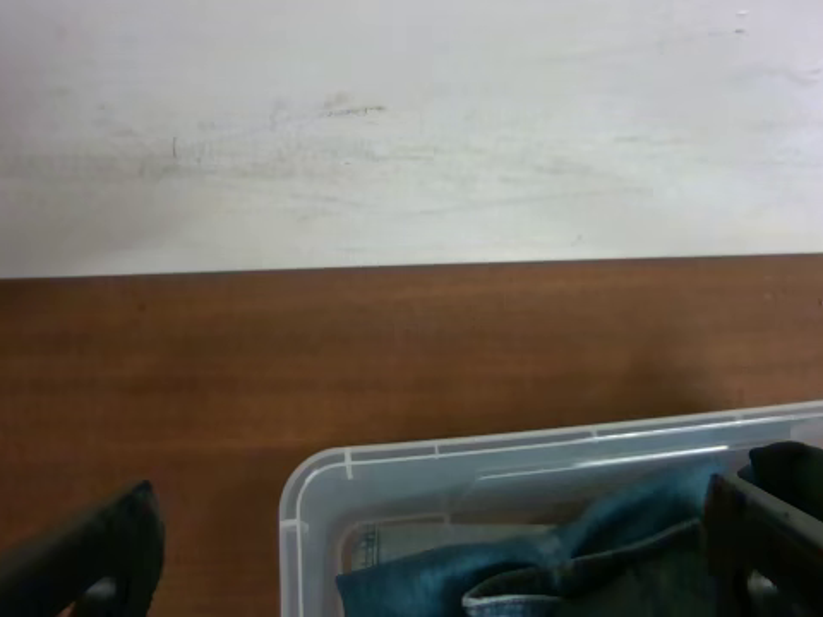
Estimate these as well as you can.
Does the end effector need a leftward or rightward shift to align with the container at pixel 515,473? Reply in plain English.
To reach the container, the hand has to go right.
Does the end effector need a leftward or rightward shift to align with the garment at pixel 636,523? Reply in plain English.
To reach the garment at pixel 636,523, the hand has to go right.
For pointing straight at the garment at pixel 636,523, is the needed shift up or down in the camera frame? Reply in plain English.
In the camera picture, the jaws need to travel toward the garment at pixel 636,523 by going down.
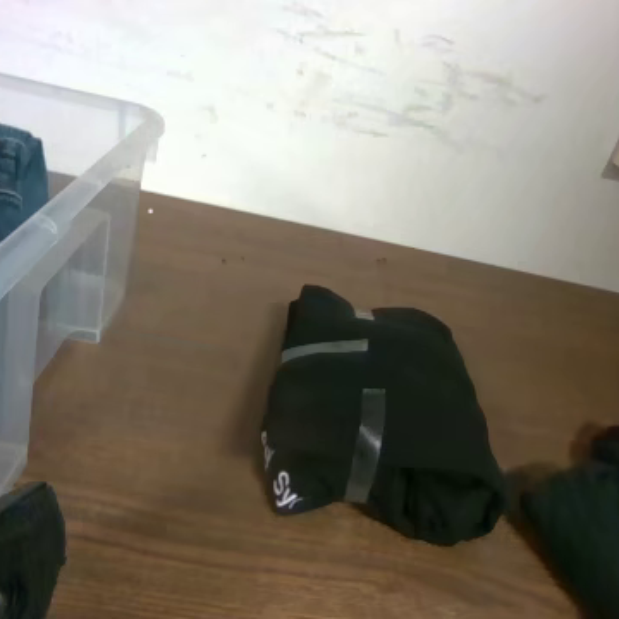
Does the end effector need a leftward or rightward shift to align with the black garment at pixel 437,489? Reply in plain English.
To reach the black garment at pixel 437,489, the hand has to go right.
